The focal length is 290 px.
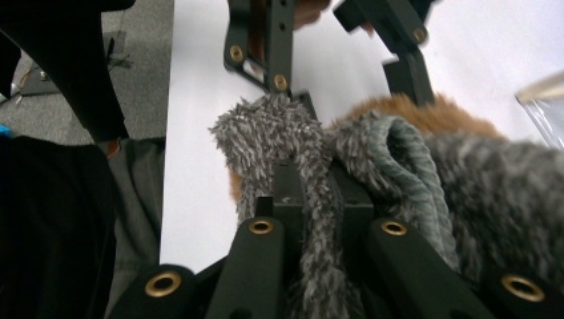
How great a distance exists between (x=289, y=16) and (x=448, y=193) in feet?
0.31

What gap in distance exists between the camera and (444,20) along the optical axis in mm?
301

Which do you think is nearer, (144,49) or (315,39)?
(315,39)

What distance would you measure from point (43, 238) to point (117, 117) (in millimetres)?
279

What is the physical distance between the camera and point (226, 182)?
213 millimetres

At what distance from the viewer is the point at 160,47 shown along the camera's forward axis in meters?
1.28

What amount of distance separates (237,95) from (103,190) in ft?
0.61

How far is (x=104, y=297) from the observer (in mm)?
249

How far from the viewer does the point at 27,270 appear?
0.708 ft

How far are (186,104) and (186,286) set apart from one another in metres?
0.22

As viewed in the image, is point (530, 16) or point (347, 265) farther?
point (530, 16)

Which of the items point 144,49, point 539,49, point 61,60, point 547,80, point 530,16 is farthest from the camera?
point 144,49

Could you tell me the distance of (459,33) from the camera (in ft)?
0.95

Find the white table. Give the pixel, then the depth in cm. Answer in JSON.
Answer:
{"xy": [201, 133], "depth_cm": 23.3}

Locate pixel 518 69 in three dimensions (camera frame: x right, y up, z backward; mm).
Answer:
(222, 85, -268)

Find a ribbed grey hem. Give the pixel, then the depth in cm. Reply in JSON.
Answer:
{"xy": [414, 165], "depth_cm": 8.4}

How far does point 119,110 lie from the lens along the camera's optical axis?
1.526 ft

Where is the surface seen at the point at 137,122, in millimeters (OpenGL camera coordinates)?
(-539, 141, -1081)

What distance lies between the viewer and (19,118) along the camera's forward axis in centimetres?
107.2
